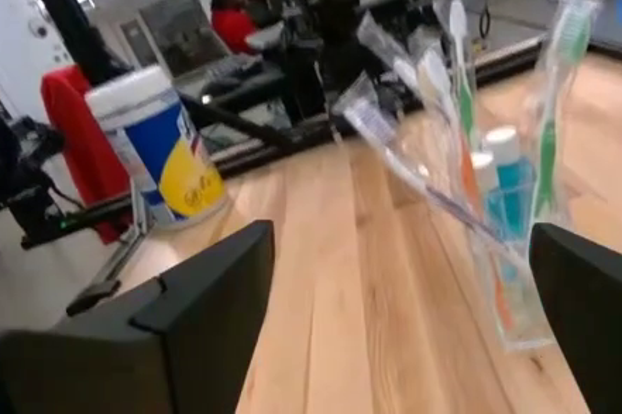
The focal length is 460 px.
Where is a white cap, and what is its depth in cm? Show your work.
Position in the image: (502, 138)
Opposite edges: (498, 129), (507, 163)
Apparent size = √((507 − 498)² + (163 − 129)²) = 35 px
Physical size ≈ 2.6 cm
Depth = focal length × physical size ÷ apparent size = 460 × 2.6 ÷ 35 = 34.2 cm
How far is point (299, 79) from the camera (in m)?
1.184
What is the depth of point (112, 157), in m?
1.764
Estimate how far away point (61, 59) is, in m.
3.948
